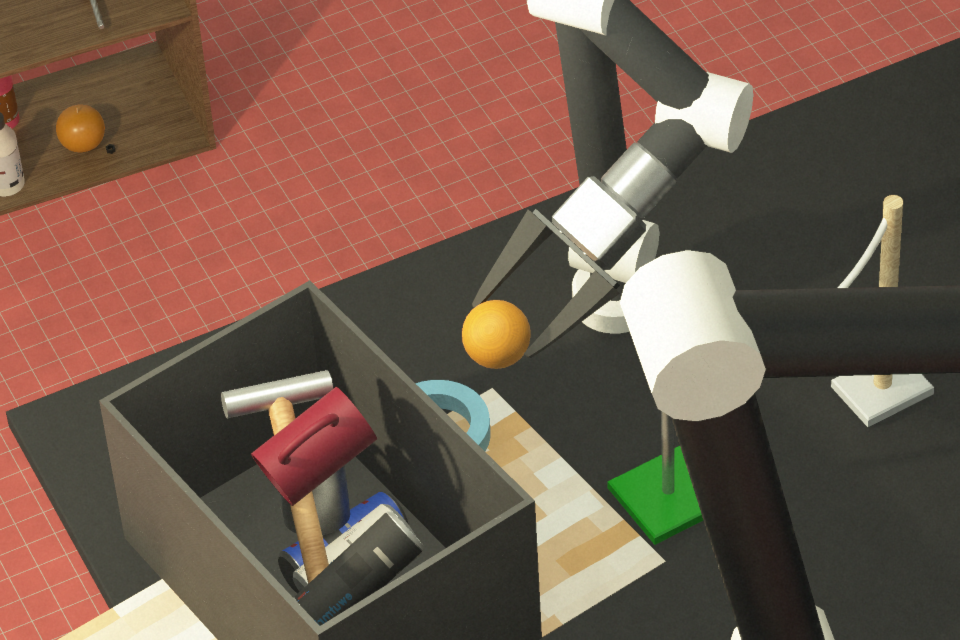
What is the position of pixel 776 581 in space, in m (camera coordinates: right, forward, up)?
(0.266, 3.242, -0.234)

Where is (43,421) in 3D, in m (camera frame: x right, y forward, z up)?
(-0.472, 3.914, -0.110)

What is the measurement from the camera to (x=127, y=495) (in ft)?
12.191

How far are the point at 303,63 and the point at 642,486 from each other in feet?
5.636

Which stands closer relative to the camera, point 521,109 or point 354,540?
point 354,540

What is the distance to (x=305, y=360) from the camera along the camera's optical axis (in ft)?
12.469

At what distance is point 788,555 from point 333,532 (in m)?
0.646

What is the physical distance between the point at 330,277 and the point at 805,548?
1.458 meters

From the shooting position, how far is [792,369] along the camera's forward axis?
302.5cm

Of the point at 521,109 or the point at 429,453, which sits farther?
the point at 521,109

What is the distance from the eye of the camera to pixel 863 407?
385.7 cm

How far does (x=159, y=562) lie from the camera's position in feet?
12.264

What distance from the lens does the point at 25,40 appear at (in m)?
5.034

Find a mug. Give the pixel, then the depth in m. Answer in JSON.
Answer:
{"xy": [314, 446], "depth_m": 3.595}

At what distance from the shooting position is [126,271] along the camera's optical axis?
5.094 m

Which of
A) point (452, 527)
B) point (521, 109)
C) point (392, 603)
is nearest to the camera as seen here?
point (392, 603)

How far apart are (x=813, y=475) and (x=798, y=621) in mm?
532

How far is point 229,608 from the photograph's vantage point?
142.36 inches
